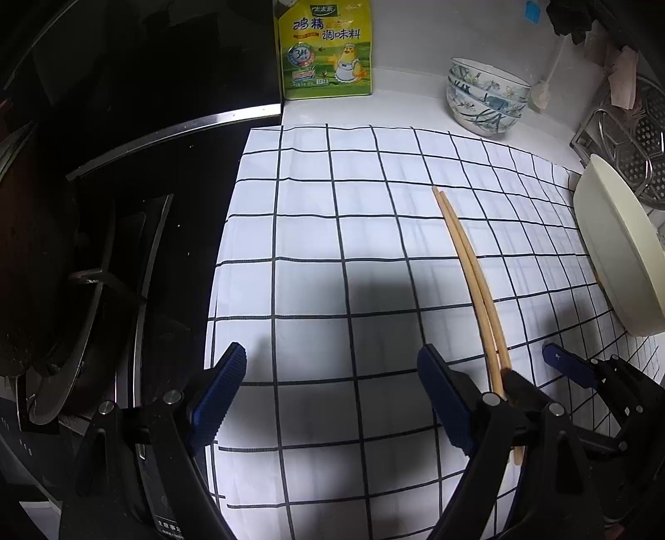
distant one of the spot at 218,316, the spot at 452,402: The spot at 218,316
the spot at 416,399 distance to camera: 139 mm
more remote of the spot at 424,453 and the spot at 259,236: The spot at 259,236
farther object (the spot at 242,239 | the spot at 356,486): The spot at 242,239
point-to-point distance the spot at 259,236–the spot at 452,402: 156 mm
